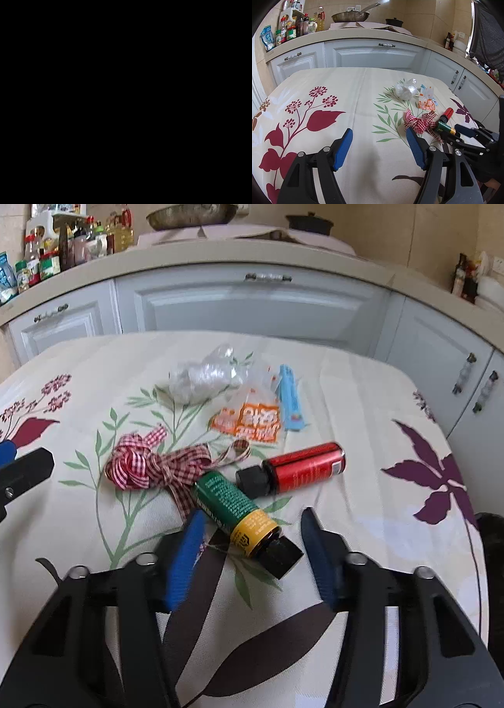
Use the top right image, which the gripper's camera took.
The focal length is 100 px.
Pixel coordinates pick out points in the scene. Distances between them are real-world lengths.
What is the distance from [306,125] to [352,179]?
13.3 cm

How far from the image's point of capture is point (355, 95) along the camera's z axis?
0.232 m

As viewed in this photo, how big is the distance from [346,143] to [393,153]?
7.9 centimetres

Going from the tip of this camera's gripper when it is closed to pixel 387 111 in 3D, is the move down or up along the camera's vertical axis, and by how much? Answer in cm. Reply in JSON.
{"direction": "up", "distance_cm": 2.3}

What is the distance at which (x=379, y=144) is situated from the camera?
5.74 inches

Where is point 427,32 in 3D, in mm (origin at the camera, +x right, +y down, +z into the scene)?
(495, -756, 680)

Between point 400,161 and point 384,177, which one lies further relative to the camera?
point 400,161

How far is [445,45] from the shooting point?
0.726 meters

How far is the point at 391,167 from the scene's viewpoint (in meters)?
0.119

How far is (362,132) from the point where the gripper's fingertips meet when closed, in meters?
0.042

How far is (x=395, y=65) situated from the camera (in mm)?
703

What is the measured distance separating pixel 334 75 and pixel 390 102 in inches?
8.81

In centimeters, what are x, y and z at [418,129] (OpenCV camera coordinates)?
(6.6, 4.1, 15.1)

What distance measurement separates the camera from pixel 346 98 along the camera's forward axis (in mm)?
221

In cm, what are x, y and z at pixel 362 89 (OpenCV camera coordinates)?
(-4.4, -4.2, 25.5)

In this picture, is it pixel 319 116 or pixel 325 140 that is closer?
pixel 325 140

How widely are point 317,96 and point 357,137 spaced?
6.39 inches

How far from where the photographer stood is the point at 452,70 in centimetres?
53.9

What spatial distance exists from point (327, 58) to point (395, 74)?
409mm

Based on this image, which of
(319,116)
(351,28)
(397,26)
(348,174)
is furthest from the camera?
(397,26)

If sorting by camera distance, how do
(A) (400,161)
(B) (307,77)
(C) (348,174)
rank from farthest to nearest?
1. (B) (307,77)
2. (A) (400,161)
3. (C) (348,174)

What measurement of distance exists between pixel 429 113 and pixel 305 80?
0.402 metres

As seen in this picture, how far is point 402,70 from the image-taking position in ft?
2.538

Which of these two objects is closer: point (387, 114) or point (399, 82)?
point (387, 114)

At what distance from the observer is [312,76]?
0.983 feet

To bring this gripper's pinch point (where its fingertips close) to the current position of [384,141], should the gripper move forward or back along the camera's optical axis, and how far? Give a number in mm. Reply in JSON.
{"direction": "forward", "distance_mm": 21}

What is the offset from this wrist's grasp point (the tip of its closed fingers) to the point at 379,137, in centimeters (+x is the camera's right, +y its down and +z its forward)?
(0.1, 2.0, 2.5)
